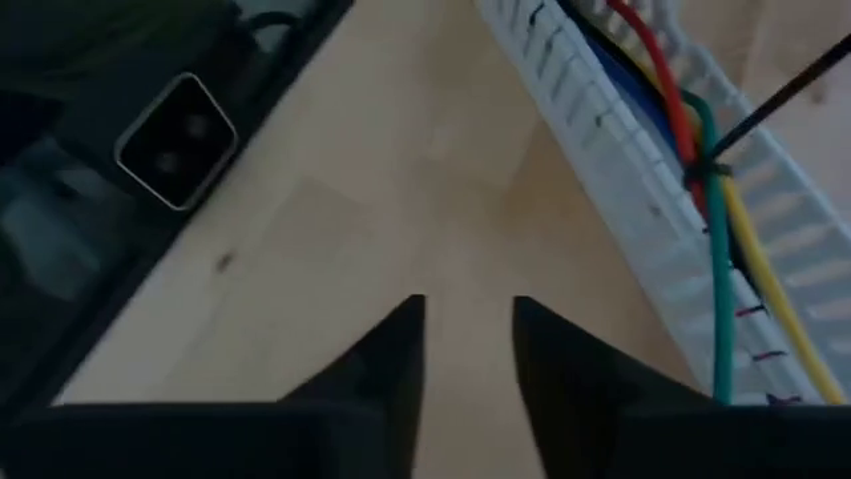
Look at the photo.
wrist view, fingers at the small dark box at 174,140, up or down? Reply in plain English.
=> The answer is up.
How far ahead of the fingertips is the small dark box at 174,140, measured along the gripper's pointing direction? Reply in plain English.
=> Looks like 67 mm.
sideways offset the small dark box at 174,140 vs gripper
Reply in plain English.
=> Best guess: 105 mm to the left.
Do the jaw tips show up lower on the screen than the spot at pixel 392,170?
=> Yes.
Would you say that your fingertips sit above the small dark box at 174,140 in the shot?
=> No.
